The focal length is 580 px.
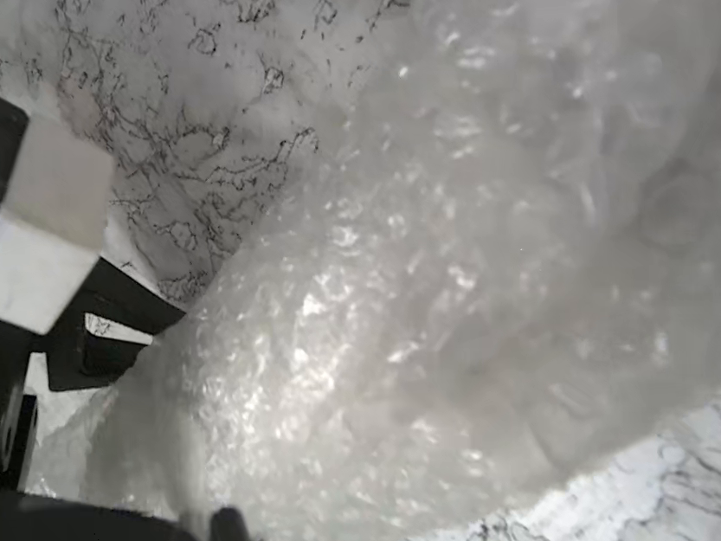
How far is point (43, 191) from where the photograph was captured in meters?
0.097

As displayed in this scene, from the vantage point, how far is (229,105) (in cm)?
21.4

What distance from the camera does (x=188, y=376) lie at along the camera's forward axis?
0.145 meters

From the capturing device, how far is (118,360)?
0.190 m

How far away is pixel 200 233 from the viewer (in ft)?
0.757

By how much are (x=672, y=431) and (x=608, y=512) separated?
25 millimetres

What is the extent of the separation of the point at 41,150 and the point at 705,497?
0.159 m

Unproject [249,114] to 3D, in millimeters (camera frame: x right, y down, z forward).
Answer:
(-41, -54, 210)

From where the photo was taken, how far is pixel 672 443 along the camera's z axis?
157mm

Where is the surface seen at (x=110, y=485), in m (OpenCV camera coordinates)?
(-0.075, 0.060, 0.166)

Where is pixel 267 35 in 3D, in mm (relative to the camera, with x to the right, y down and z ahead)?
(-34, -78, 201)

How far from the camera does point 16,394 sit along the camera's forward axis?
148mm

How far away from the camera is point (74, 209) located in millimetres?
101

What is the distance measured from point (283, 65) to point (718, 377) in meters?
0.142

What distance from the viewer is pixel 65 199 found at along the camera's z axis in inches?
3.92
